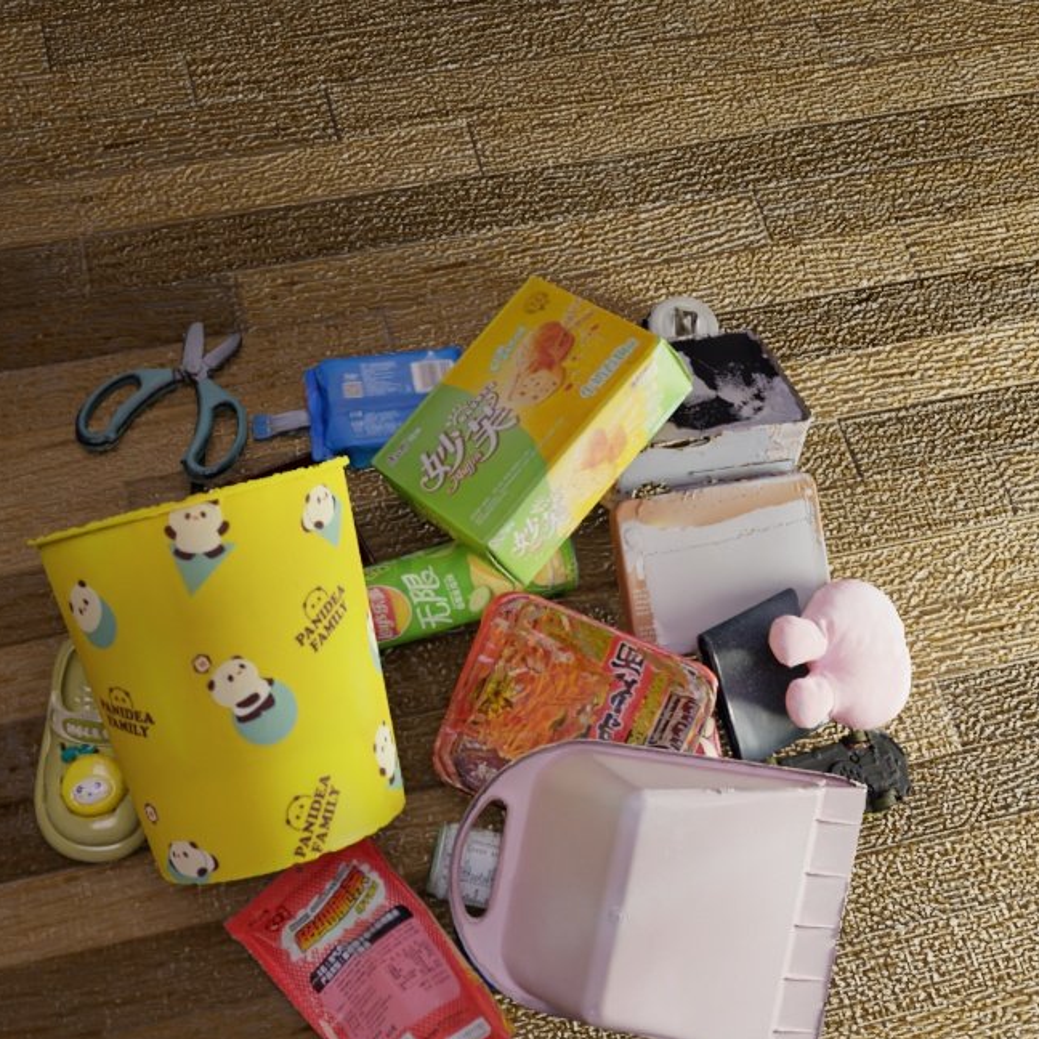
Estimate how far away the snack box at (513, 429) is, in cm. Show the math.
Edges: (624, 320), (442, 530)
Actual size parallel to the image plane: about 21.7 cm
Size in pixels = sqrt((624 - 442)^2 + (530 - 320)^2) = 278 px
Focal length: about 1470 px
Depth = focal length * actual size / size in pixels = 1470 * 21.7 / 278 = 114.7 cm
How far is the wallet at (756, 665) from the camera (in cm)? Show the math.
Edges: (762, 600), (762, 761)
Actual size parallel to the image plane: about 12.8 cm
Size in pixels = 761 - 600 = 161 px
Depth = focal length * actual size / size in pixels = 1470 * 12.8 / 161 = 116.9 cm
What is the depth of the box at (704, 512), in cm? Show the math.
Edges: (694, 336), (694, 651)
Actual size parallel to the image plane: about 25.9 cm
Size in pixels = 651 - 336 = 315 px
Depth = focal length * actual size / size in pixels = 1470 * 25.9 / 315 = 120.9 cm
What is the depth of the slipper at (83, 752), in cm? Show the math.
Edges: (60, 646), (137, 850)
Actual size parallel to the image plane: about 16.6 cm
Size in pixels = sqrt((137 - 60)^2 + (850 - 646)^2) = 218 px
Depth = focal length * actual size / size in pixels = 1470 * 16.6 / 218 = 111.9 cm
